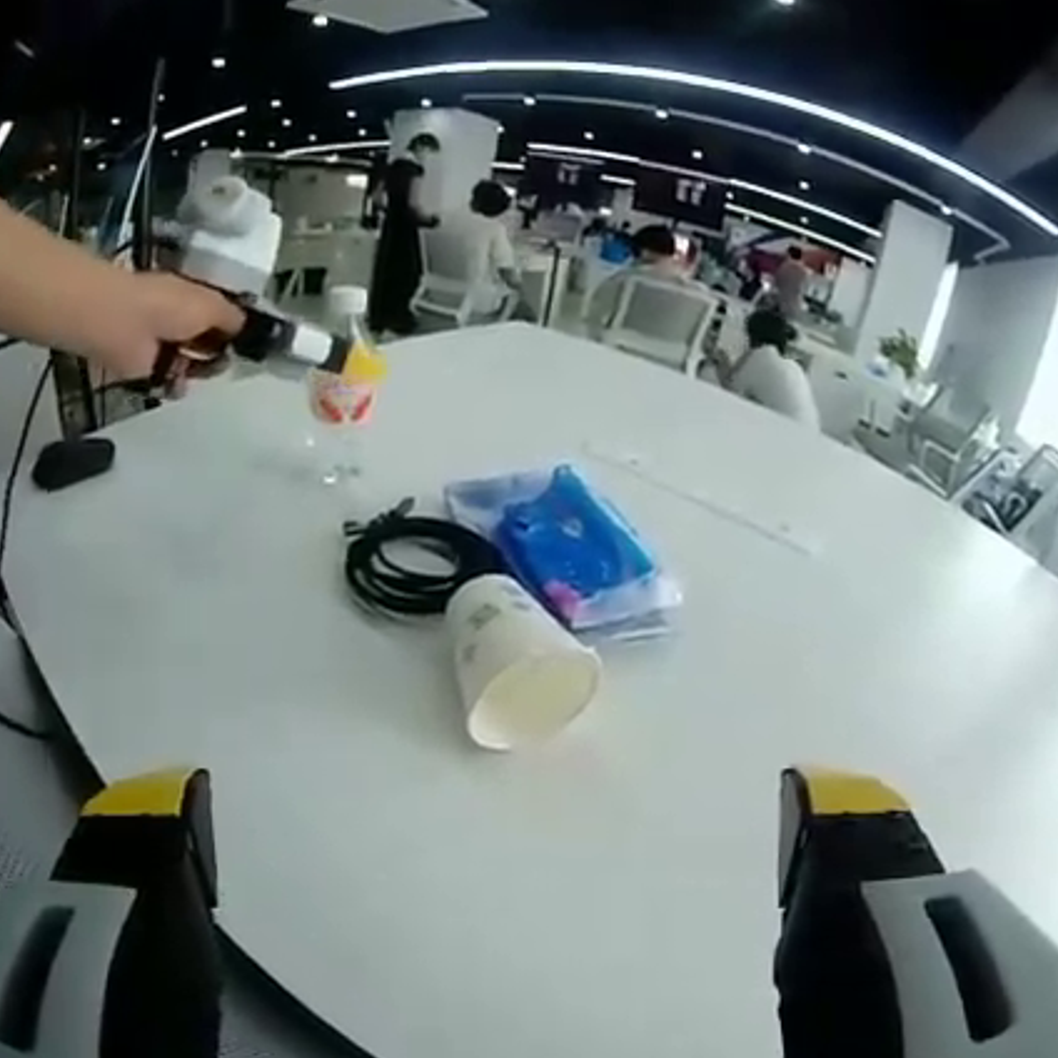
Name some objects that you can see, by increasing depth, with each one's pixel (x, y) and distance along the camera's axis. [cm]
white paper cup: [522, 677]; 25.0 cm
coiled black cable: [373, 577]; 35.3 cm
blue plastic package: [565, 542]; 39.1 cm
clear plastic bottle: [340, 405]; 40.5 cm
white chair: [660, 320]; 221.1 cm
green potted plant: [902, 348]; 249.6 cm
white chair: [455, 288]; 283.2 cm

